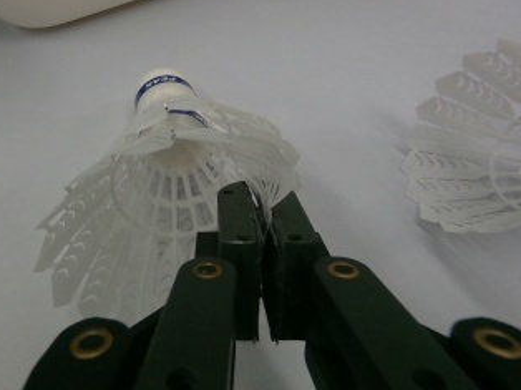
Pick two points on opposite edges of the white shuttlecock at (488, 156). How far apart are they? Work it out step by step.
Physical size ≈ 6.4 cm
Edge pixels: (488, 53), (488, 231)
Apparent size = 231 - 53 = 178 px
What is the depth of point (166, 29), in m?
0.199
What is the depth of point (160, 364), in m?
0.049
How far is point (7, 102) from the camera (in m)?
0.169
